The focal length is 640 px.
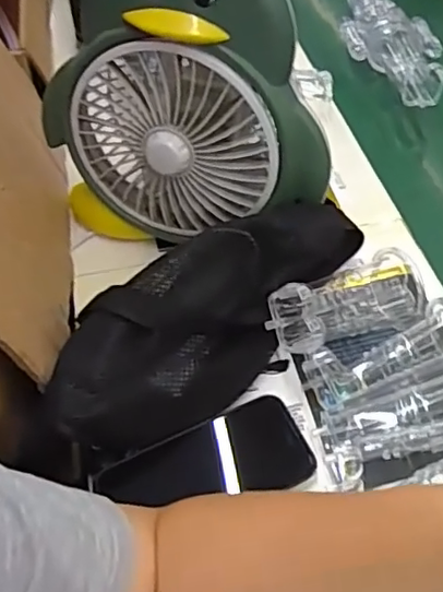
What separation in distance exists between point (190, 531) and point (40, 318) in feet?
0.670

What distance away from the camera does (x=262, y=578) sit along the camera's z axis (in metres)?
0.353

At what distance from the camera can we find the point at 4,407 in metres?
0.474

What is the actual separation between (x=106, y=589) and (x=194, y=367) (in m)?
0.179

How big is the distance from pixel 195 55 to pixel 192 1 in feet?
0.127

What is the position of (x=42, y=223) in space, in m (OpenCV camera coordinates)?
(-0.149, -0.063, 0.553)

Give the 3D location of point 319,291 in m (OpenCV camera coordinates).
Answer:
(0.082, -0.005, 0.532)

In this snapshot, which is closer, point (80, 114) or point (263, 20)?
point (263, 20)

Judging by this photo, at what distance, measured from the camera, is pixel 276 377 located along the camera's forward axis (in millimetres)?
548

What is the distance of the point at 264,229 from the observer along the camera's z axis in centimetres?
54.7

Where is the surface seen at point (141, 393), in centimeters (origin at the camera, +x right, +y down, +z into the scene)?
(-5.4, 6.6, 47.1)

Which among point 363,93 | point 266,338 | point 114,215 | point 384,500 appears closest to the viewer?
point 384,500

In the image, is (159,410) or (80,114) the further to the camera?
(80,114)

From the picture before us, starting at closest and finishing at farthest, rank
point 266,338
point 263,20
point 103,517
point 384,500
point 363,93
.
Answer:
point 384,500 < point 103,517 < point 263,20 < point 266,338 < point 363,93

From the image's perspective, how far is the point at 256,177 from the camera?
53.5 centimetres

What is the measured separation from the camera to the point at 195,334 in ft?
1.641

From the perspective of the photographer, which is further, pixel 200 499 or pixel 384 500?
pixel 200 499

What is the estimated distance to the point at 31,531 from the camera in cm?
32.3

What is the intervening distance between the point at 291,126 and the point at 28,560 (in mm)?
351

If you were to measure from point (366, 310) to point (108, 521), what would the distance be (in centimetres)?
26.1

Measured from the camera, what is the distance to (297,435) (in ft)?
1.681

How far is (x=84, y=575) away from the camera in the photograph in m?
0.336

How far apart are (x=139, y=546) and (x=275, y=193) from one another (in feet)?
0.958
